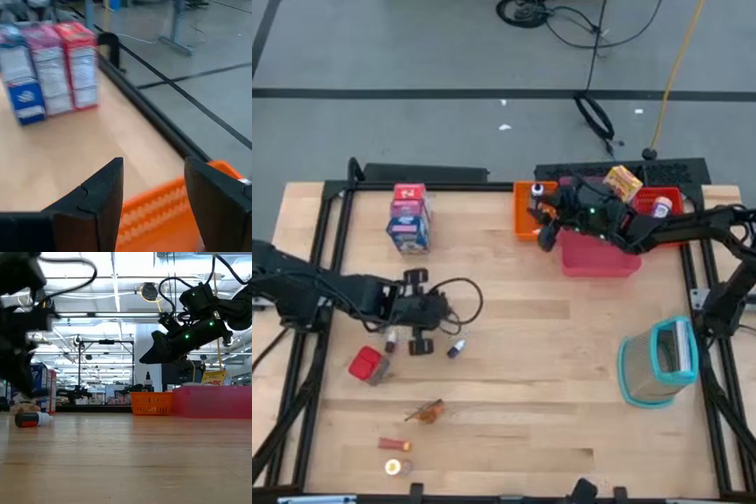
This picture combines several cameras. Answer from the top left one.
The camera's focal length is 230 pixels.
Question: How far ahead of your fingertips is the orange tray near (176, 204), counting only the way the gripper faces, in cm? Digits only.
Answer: 8.3

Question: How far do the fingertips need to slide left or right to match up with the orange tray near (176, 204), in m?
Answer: right 0.033

